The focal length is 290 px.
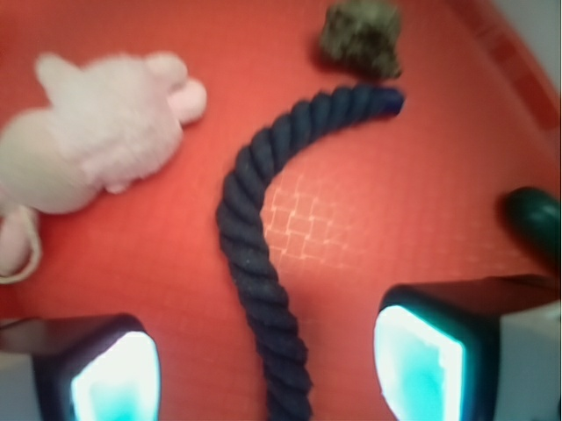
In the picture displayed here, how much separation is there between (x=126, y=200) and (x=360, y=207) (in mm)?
100

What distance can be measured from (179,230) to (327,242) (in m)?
0.062

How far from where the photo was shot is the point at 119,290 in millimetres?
113

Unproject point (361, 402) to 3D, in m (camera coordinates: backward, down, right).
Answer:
(-0.117, 0.079, 0.040)

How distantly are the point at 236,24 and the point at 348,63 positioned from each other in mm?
56

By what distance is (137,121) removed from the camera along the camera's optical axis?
92 mm

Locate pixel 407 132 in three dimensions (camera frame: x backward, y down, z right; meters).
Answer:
(-0.135, -0.039, 0.066)

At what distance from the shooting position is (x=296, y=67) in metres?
0.134

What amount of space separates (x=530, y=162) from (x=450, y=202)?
2.31 inches

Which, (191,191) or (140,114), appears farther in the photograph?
(191,191)

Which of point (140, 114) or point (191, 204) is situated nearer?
point (140, 114)

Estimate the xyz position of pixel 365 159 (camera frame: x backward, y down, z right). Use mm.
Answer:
(-131, -25, 45)

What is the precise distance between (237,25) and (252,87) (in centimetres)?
3.3

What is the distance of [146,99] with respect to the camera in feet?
0.310

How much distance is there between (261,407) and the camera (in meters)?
0.112

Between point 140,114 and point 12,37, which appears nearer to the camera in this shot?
point 140,114

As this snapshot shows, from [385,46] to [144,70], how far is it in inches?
3.80

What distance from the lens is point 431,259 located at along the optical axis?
127 mm

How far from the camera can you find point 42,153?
3.39 inches

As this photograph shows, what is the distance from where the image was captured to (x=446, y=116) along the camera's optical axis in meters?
0.138

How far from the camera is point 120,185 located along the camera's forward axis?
0.111 m
